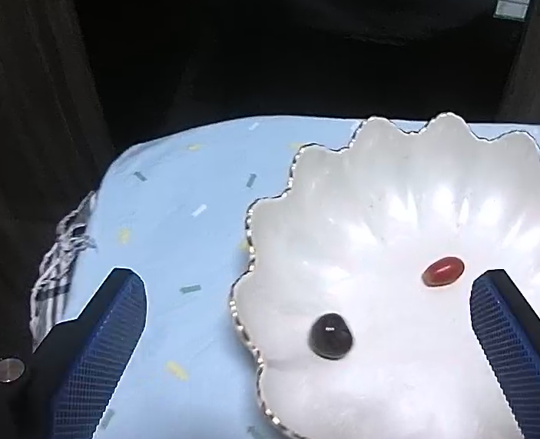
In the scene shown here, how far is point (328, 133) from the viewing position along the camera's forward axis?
42.3 cm

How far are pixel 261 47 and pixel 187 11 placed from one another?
103 mm

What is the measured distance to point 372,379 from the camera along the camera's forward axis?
10.95 inches

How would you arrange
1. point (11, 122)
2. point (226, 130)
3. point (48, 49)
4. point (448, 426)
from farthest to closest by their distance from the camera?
point (48, 49), point (11, 122), point (226, 130), point (448, 426)

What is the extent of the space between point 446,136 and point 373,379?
7.35 inches

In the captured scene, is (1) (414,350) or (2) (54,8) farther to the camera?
(2) (54,8)

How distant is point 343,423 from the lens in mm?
251

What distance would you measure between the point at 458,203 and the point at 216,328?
0.20 meters

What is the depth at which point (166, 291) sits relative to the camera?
1.067 ft

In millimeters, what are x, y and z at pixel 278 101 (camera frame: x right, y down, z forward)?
(11, -158, 624)

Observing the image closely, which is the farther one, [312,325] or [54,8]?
[54,8]

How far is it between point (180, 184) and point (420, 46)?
0.35 meters

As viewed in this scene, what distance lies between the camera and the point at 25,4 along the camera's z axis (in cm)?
48.1

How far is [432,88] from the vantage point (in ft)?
1.90

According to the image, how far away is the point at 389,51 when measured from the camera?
1.780ft

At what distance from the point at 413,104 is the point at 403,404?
446 mm

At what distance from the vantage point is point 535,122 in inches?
23.63

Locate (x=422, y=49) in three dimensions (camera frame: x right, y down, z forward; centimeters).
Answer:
(18.8, -20.7, 53.3)

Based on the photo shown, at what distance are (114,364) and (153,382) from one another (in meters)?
0.20

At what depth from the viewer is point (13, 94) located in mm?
496

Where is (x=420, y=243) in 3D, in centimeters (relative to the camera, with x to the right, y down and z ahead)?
(11.1, 1.9, 33.8)

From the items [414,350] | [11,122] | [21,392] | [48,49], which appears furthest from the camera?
[48,49]

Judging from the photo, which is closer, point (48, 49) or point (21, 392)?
point (21, 392)
